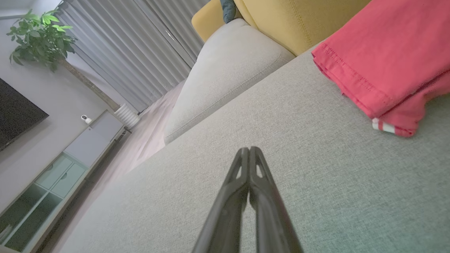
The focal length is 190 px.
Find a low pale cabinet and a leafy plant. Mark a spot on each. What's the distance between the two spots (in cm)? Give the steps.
Low pale cabinet: pixel (53, 177), depth ≈ 190.7 cm
Leafy plant: pixel (41, 39), depth ≈ 255.9 cm
Offset in the image plane ≈ 199.5 cm
Depth offset = 255.9 - 190.7 = 65.2 cm
Distance = √(offset in the image plane² + depth offset²) = √(199.5² + 65.2²) = 209.9 cm
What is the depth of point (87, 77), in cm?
328.8
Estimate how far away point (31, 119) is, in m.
2.184
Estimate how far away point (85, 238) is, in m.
0.388
